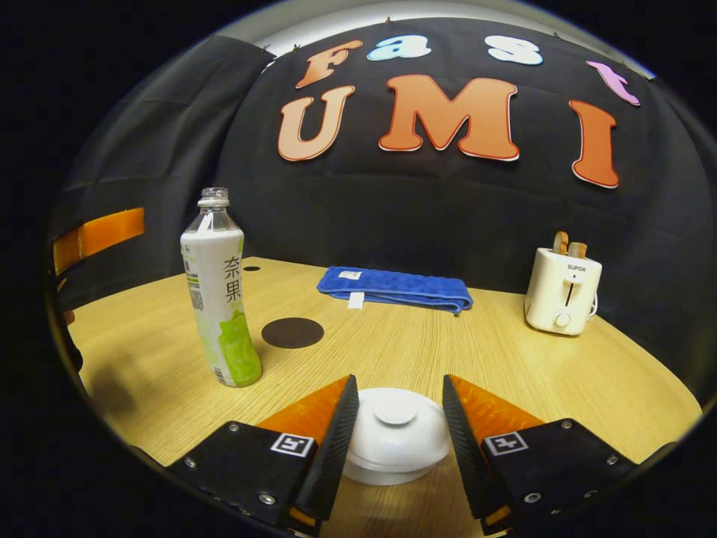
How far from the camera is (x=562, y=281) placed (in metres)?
0.306

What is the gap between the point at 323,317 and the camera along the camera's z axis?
41.5cm

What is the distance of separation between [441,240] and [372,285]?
0.244m

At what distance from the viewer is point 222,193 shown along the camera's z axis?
0.566 feet

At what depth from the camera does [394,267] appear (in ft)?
2.281

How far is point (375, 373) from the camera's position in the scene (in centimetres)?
25.5

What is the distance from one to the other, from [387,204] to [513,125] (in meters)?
0.455

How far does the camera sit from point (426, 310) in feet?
1.537

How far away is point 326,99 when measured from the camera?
635mm

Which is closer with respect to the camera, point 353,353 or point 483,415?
point 483,415

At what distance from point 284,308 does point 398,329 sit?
21.6 cm

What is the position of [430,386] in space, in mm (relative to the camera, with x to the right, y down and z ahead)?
(75, 148, 227)

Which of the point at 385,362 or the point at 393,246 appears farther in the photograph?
the point at 393,246

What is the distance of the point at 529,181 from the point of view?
1.527ft

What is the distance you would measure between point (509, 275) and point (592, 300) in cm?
28.8

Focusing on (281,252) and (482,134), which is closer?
(482,134)

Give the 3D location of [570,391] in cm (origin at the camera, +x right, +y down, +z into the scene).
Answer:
(25.0, 17.1, 16.7)

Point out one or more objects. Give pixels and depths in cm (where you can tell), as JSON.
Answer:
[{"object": "white toaster", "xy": [563, 292], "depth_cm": 30.5}, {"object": "uncapped water bottle", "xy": [220, 300]}, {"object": "dark round coaster", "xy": [292, 332], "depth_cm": 34.6}, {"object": "folded blue towel", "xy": [395, 288], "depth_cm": 52.7}, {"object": "wooden table", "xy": [514, 374], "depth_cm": 23.0}, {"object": "white lidded teacup", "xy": [395, 449], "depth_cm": 9.0}]
